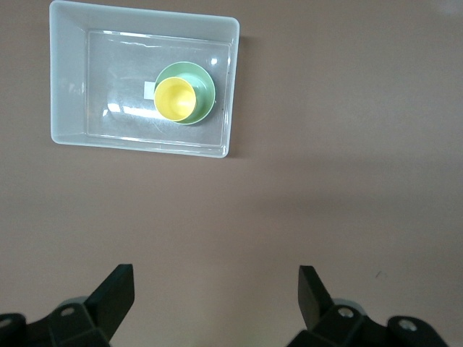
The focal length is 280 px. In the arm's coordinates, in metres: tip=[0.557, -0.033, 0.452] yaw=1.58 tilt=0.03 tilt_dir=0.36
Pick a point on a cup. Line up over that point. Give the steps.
Cup: at (175, 100)
Where the gripper would land: (227, 180)
Gap right in the image ≈ -0.092 m
Gap up in the image ≈ 0.162 m
Image right, in the arm's axes = (cos(yaw), sin(yaw)) = (cos(1.58), sin(1.58)) = (-0.009, 1.000)
Image up, in the arm's axes = (-sin(yaw), cos(yaw)) = (-1.000, -0.009)
Move = gap right × image right + gap up × image up = -0.092 × (-0.009, 1.000) + 0.162 × (-1.000, -0.009) = (-0.161, -0.093) m
Target = tip + move = (0.557, -0.033) + (-0.161, -0.093) = (0.396, -0.126) m
Distance to move = √((-0.161)² + (-0.093)²) = 0.186 m
Lined up already (within 0.02 m)? 0.186 ≥ 0.02, so no
